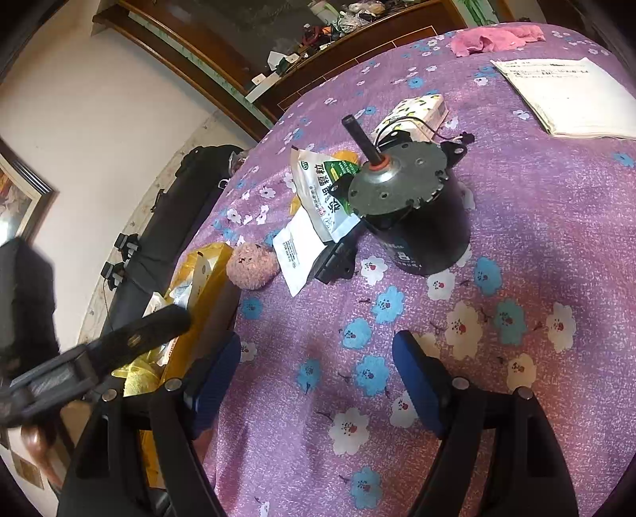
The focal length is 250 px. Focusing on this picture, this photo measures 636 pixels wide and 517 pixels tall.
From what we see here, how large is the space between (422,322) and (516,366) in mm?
58

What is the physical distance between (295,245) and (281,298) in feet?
0.154

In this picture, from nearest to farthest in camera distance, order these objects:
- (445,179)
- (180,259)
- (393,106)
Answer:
(445,179) < (393,106) < (180,259)

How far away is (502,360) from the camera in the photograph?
0.081 m

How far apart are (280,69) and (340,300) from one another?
1387 mm

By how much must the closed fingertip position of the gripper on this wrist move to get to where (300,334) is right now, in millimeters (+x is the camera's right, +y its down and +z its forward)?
(-13, 12, 43)

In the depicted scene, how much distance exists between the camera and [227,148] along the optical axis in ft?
4.461

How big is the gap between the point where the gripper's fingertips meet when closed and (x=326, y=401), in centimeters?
4.3

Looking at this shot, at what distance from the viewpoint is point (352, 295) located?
6.14 inches

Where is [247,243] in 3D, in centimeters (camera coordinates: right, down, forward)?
(-7.1, -2.4, 24.1)

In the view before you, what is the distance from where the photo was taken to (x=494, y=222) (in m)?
0.113

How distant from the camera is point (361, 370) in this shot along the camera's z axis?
0.417 ft

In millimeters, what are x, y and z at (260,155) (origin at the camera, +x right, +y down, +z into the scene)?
(-126, -251, 498)

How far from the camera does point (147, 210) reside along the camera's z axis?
4.022ft

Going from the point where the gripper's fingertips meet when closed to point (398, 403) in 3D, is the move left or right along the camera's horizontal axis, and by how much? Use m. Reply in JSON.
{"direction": "right", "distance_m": 0.040}

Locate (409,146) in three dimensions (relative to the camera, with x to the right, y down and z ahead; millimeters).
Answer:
(50, -66, 115)

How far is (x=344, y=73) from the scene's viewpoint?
0.491 meters

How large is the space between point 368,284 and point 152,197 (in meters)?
1.593

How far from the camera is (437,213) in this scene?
0.098 m

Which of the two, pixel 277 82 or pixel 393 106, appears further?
pixel 277 82

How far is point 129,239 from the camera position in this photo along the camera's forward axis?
105.2 centimetres

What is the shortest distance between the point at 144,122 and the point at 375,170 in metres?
1.830

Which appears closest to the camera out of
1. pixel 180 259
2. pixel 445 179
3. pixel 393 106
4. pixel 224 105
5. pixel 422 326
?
pixel 445 179

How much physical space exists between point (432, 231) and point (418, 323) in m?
0.050

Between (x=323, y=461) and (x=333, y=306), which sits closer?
(x=323, y=461)

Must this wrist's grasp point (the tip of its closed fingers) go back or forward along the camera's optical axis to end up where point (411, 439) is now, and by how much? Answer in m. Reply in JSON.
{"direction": "back", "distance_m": 0.040}
